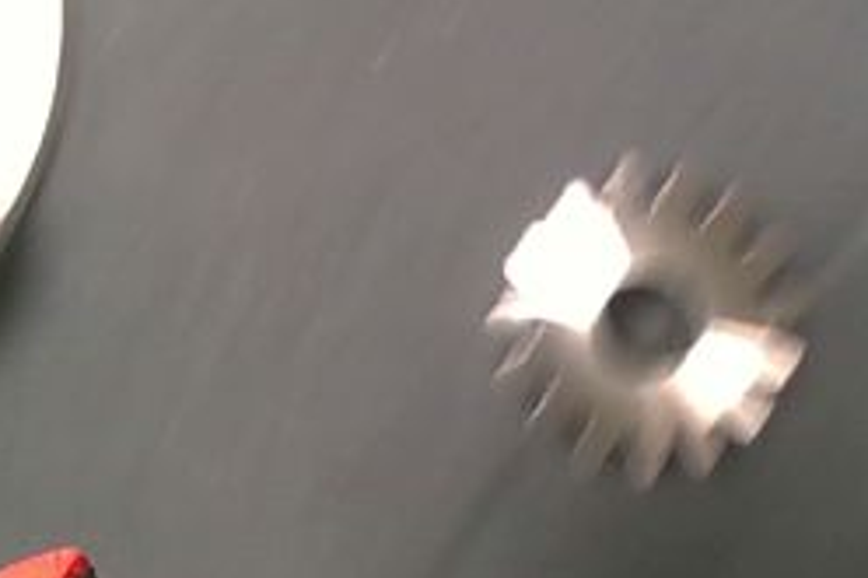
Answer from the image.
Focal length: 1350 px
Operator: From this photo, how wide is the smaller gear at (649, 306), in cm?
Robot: Around 5.0 cm across.
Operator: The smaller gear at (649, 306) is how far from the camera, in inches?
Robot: Looks like 9.1 in.
